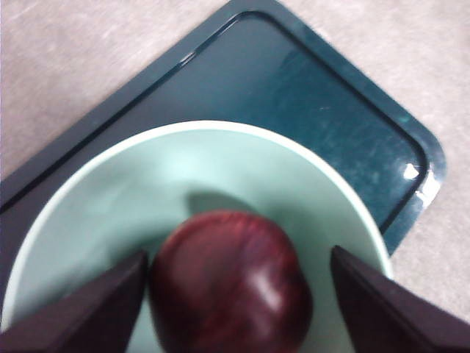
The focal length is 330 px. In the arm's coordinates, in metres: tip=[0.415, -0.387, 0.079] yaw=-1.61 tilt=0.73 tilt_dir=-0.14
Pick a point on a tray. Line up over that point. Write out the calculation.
Tray: pixel (308, 81)
Going straight down, the gripper lands at: (243, 257)
Offset right in the picture ≈ 0.043 m
Offset up in the picture ≈ 0.108 m
Picture right, in the arm's axes = (cos(yaw), sin(yaw)) = (cos(-1.61), sin(-1.61)) = (-0.039, -0.999)
Picture up, in the arm's axes = (-sin(yaw), cos(yaw)) = (0.999, -0.039)
Move = offset right * picture right + offset up * picture up = 0.043 * (-0.039, -0.999) + 0.108 * (0.999, -0.039) = (0.106, -0.047) m
Goal = tip + move = (0.415, -0.387) + (0.106, -0.047) = (0.521, -0.434) m
Length of the move = sqrt(0.106^2 + (-0.047)^2) = 0.116 m
Lined up already (within 0.02 m)? 0.116 >= 0.02, so no
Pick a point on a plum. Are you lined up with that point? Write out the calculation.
Plum: pixel (231, 287)
Going straight down, the gripper lands at: (243, 257)
Offset right in the picture ≈ -0.006 m
Offset up in the picture ≈ -0.011 m
Picture right, in the arm's axes = (cos(yaw), sin(yaw)) = (cos(-1.61), sin(-1.61)) = (-0.039, -0.999)
Picture up, in the arm's axes = (-sin(yaw), cos(yaw)) = (0.999, -0.039)
Move = offset right * picture right + offset up * picture up = -0.006 * (-0.039, -0.999) + (-0.011) * (0.999, -0.039) = (-0.011, 0.006) m
Goal = tip + move = (0.415, -0.387) + (-0.011, 0.006) = (0.404, -0.381) m
Length of the move = sqrt((-0.011)^2 + 0.006^2) = 0.013 m
Lined up (within 0.02 m)? 0.013 < 0.02, so yes
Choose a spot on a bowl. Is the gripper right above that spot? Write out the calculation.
Bowl: pixel (111, 199)
Going straight down, the gripper lands at: (243, 257)
Offset right in the picture ≈ -0.052 m
Offset up in the picture ≈ 0.023 m
Picture right, in the arm's axes = (cos(yaw), sin(yaw)) = (cos(-1.61), sin(-1.61)) = (-0.039, -0.999)
Picture up, in the arm's axes = (-sin(yaw), cos(yaw)) = (0.999, -0.039)
Move = offset right * picture right + offset up * picture up = -0.052 * (-0.039, -0.999) + 0.023 * (0.999, -0.039) = (0.025, 0.051) m
Goal = tip + move = (0.415, -0.387) + (0.025, 0.051) = (0.440, -0.336) m
Length of the move = sqrt(0.025^2 + 0.051^2) = 0.057 m
Lined up (within 0.02 m)? 0.057 >= 0.02, so no
